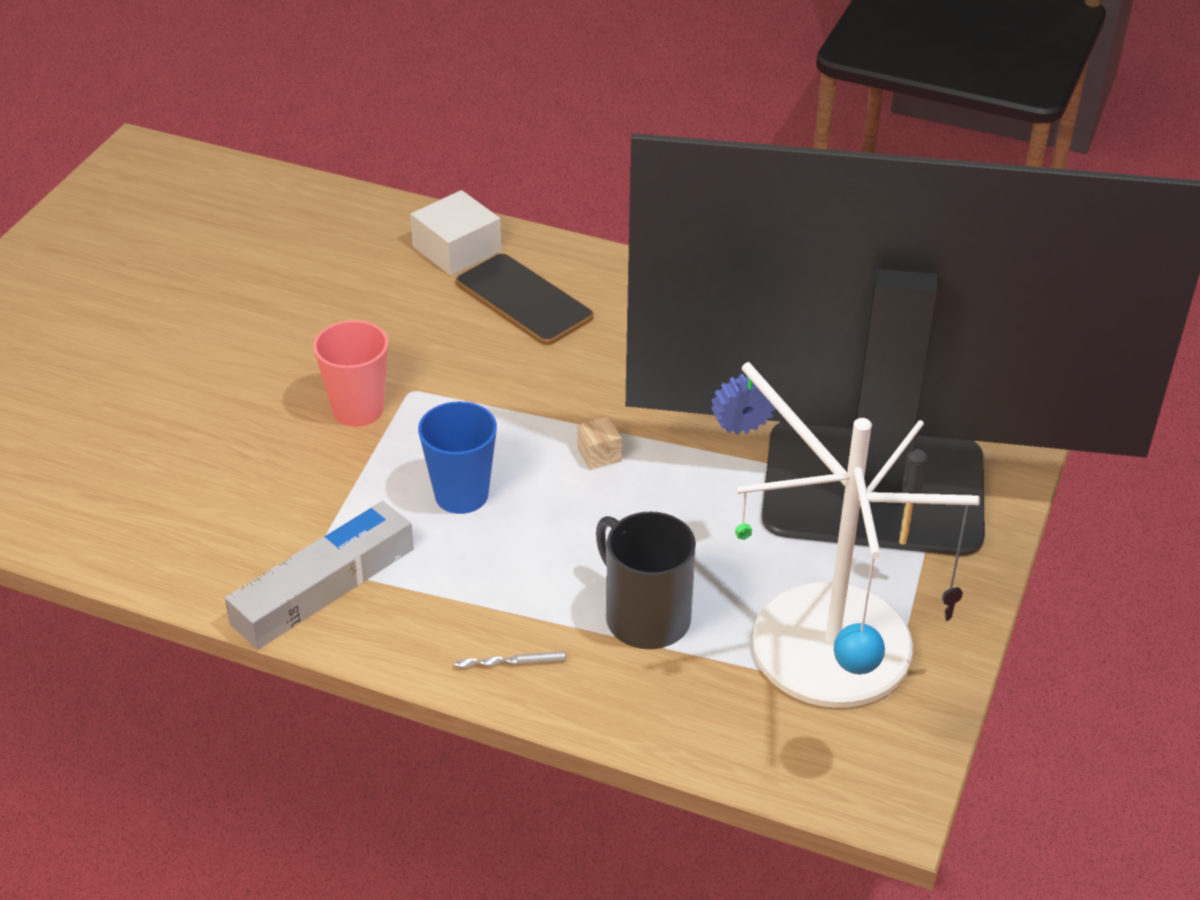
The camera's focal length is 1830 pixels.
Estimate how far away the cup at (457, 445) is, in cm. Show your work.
Real size ≈ 11.1 cm
Endpoints: (457, 401), (457, 513)
Apparent size = 513 - 401 = 112 px
Distance = focal length · real size / apparent size = 1830 · 11.1 / 112 = 181.4 cm
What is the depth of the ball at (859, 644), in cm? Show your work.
Real size ≈ 4.2 cm
Endpoints: (859, 623), (859, 674)
Apparent size = 674 - 623 = 51 px
Distance = focal length · real size / apparent size = 1830 · 4.2 / 51 = 150.7 cm
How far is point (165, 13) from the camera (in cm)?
421.4
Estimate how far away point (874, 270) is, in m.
1.68
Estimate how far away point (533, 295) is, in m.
2.08
